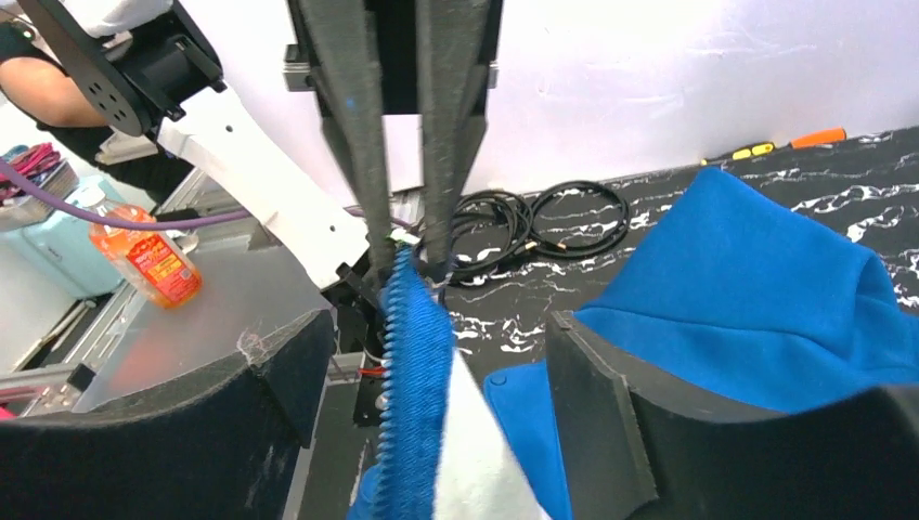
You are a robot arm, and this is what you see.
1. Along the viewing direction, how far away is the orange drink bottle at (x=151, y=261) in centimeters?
67.2
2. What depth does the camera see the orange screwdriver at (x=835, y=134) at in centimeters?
63.6
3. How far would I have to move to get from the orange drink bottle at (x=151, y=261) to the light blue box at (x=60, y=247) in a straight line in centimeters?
177.7
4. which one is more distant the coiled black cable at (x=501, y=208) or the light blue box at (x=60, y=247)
light blue box
